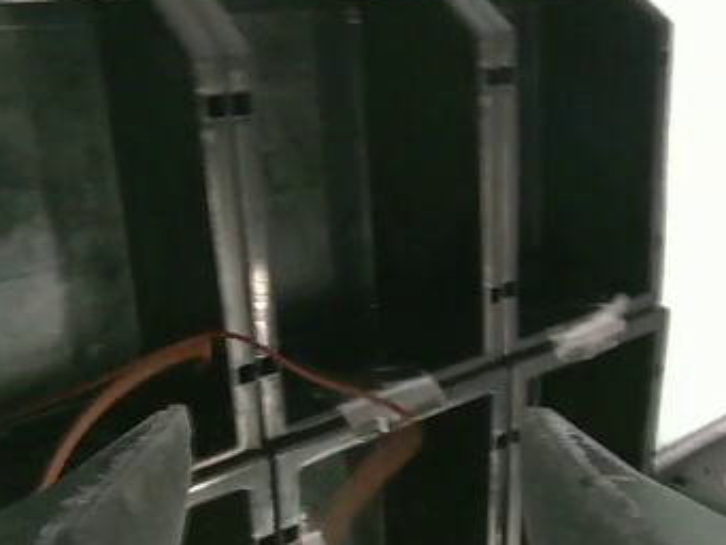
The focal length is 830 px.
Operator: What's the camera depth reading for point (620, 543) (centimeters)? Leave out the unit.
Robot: 8.9
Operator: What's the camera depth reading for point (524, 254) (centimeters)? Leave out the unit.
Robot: 47.6
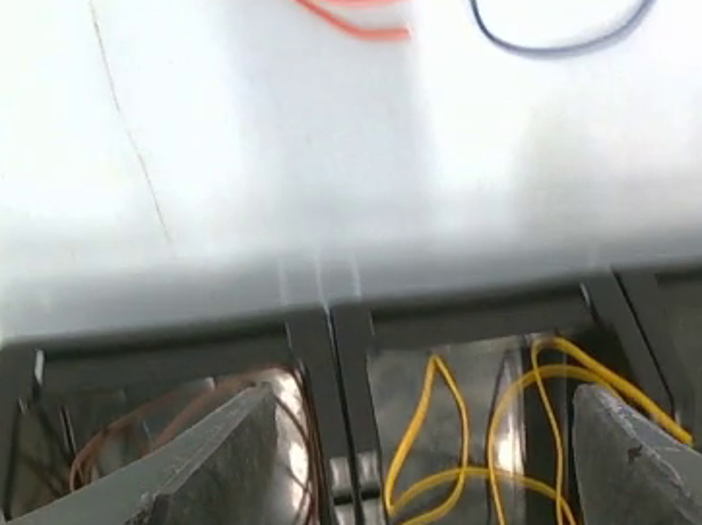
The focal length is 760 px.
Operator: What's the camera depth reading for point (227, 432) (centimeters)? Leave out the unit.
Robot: 11.9
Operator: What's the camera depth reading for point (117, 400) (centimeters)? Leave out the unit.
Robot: 30.8
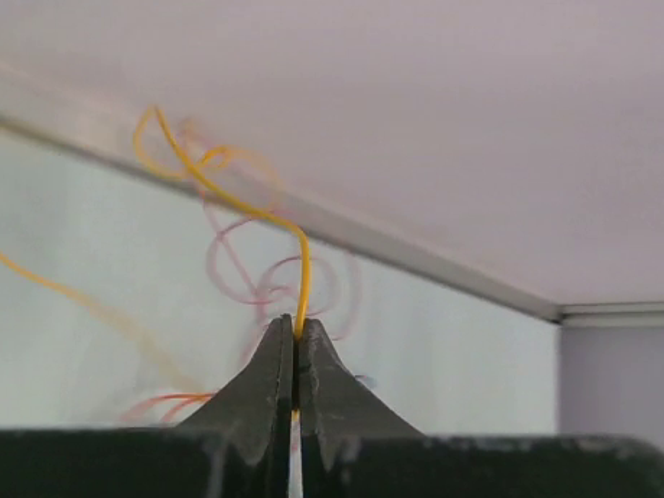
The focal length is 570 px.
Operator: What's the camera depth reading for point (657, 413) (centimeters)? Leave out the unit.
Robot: 72.6
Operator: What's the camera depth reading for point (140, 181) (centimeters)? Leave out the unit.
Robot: 31.9
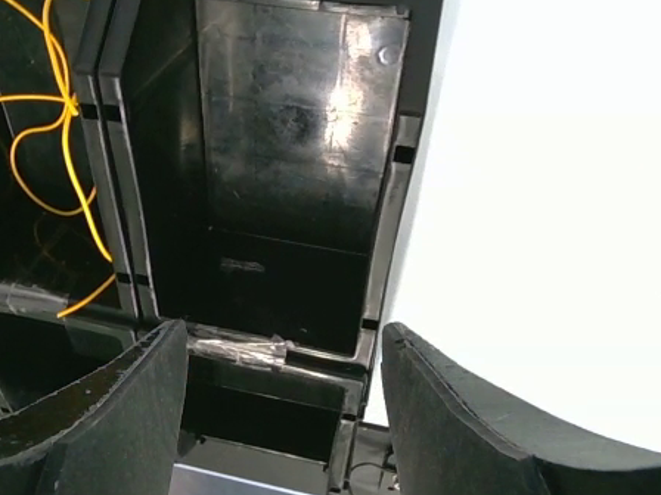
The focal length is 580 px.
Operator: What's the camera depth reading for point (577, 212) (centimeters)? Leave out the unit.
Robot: 30.6
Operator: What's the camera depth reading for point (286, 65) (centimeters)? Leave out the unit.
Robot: 27.7
